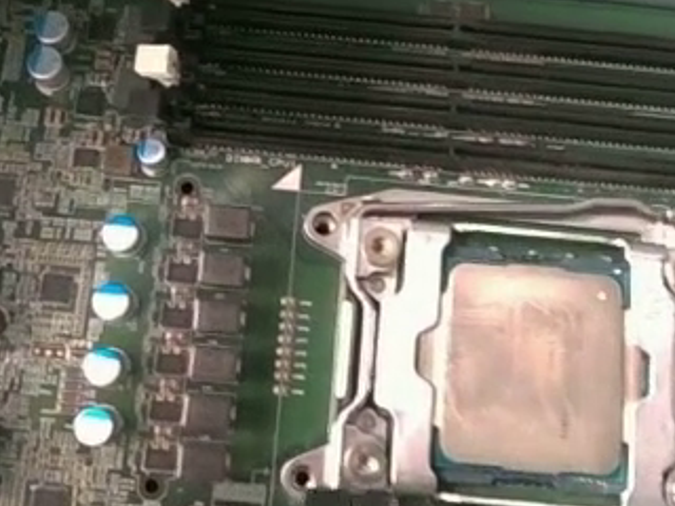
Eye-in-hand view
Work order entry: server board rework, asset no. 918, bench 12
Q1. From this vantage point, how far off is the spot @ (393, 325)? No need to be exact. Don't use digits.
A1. Eighteen centimetres.

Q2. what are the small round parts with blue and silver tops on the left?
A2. Capacitors

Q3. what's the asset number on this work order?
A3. 918

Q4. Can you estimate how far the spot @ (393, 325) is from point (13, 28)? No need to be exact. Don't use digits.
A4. Eleven centimetres.

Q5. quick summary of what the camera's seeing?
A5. A close-up of a green circuit board with a processor in a metal-framed socket, long dark memory slots along the top, and rows of small components on the left.

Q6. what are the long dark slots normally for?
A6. They hold memory modules and connect them to the board.

